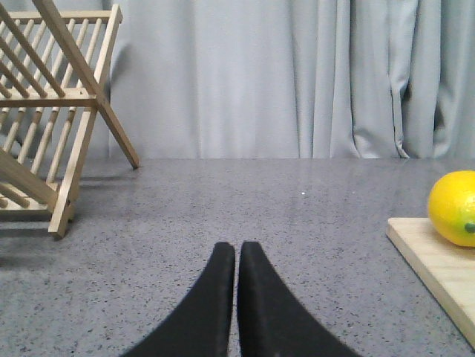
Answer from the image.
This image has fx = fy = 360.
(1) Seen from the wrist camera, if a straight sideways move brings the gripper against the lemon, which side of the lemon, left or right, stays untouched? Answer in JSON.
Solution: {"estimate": "right"}
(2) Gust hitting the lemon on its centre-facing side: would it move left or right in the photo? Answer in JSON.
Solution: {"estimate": "right"}
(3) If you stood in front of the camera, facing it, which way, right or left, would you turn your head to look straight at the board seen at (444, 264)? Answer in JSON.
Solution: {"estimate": "left"}
